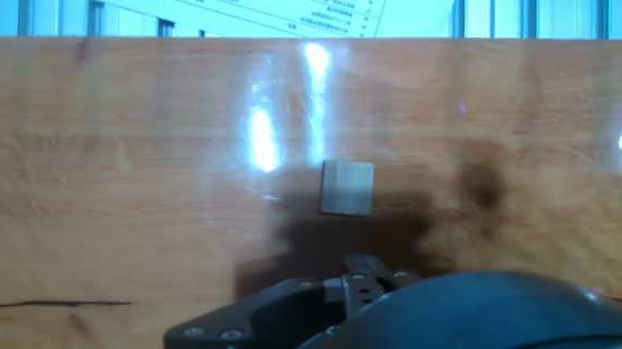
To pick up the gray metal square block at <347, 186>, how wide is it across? ~28 mm.
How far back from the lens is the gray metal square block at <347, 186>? ~285 mm.
